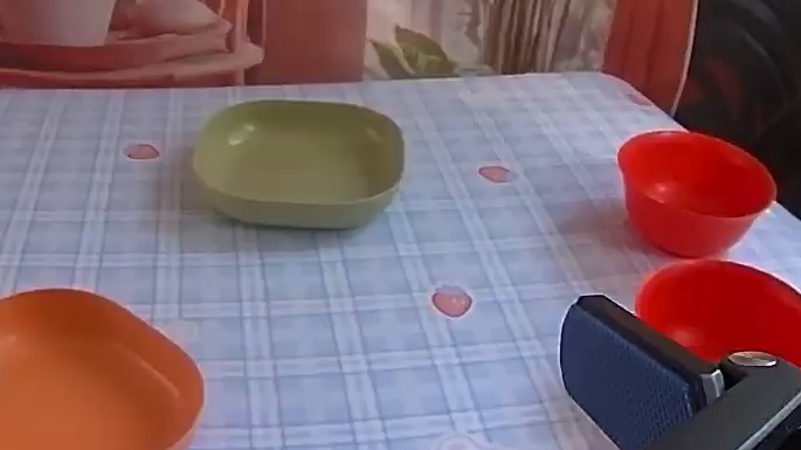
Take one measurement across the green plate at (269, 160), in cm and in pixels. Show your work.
Physical span ~ 15.0 cm
Opposite edges: (192, 160), (403, 167)
Span in the image = sqrt((403 - 192)**2 + (167 - 160)**2) = 211 px
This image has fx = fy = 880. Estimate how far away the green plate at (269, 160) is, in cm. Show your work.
Depth = focal length * physical span / span in the image = 880 * 15.0 / 211 = 62.6 cm
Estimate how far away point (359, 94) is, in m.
0.78
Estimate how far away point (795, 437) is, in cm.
7.3
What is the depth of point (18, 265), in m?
0.54
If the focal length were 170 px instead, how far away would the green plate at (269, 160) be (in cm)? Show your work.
Depth = focal length * physical span / span in the image = 170 * 15.0 / 211 = 12.1 cm
